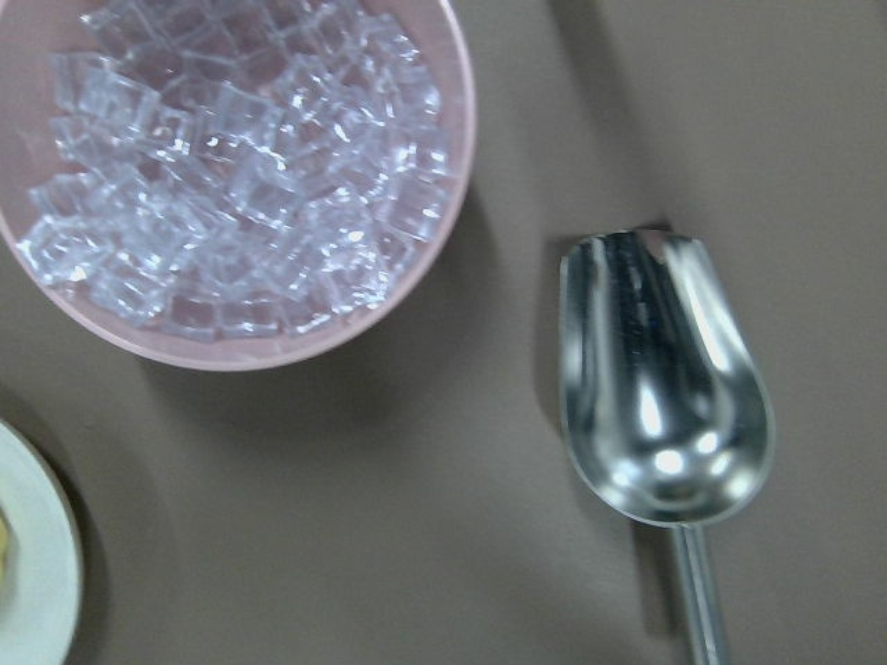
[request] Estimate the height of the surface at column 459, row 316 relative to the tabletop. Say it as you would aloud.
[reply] zero centimetres
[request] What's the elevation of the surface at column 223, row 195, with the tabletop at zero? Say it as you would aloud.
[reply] five centimetres
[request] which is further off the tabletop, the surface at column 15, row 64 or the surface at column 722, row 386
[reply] the surface at column 15, row 64
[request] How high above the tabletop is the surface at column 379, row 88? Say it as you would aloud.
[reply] six centimetres
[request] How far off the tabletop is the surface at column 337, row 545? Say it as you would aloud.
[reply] zero centimetres
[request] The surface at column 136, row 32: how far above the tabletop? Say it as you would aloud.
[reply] five centimetres
